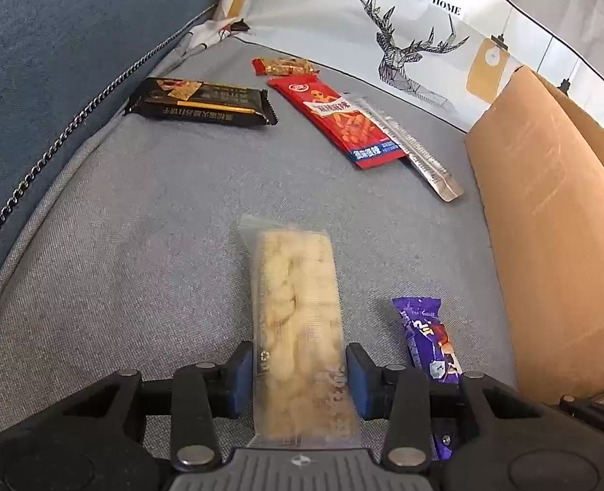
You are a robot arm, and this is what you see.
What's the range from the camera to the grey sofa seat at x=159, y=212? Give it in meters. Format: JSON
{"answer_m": 0.206}
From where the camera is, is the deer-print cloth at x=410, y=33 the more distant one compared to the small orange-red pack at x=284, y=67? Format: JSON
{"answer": true}
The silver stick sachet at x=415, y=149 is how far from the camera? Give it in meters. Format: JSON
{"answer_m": 0.335}
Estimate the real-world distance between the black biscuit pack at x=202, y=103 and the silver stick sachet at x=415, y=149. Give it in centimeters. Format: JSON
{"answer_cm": 20.4}
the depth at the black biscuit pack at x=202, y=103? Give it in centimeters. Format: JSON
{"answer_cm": 25.8}
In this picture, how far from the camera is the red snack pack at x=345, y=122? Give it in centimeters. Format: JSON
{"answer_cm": 32.1}
